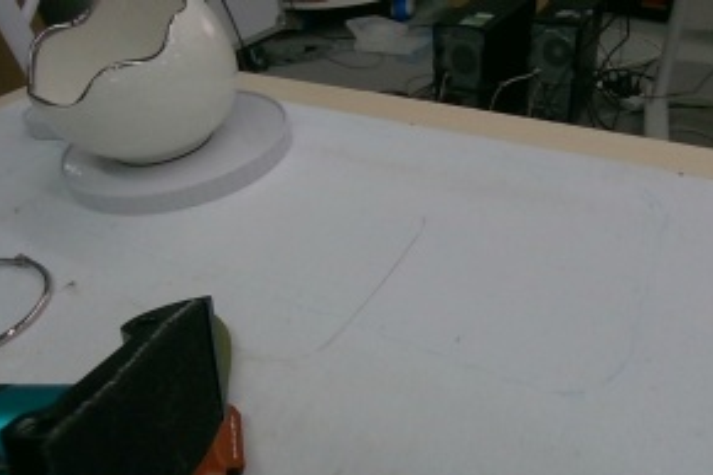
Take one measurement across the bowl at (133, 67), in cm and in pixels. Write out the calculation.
Physical span ≈ 13.3 cm
Opposite edges: (30, 82), (234, 82)
Span in the image = 234 - 30 = 204 px
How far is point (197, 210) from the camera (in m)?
0.352
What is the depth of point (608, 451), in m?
0.209
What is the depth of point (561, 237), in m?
0.307
